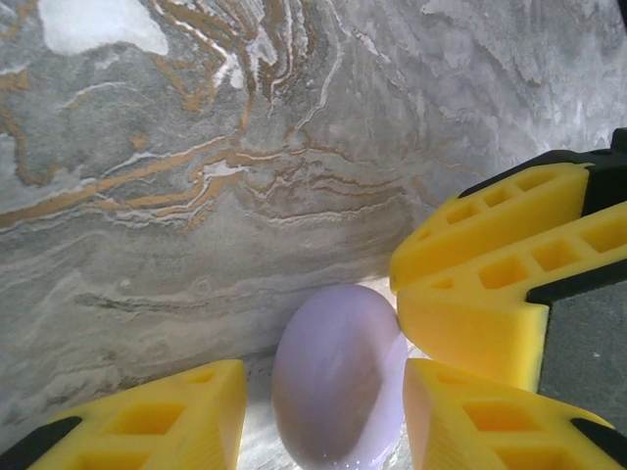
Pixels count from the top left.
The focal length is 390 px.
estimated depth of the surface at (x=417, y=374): 7.8 centimeters
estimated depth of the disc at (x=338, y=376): 8.9 centimeters
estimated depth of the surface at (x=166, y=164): 8.2 centimeters
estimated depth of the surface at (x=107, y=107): 7.4 centimeters
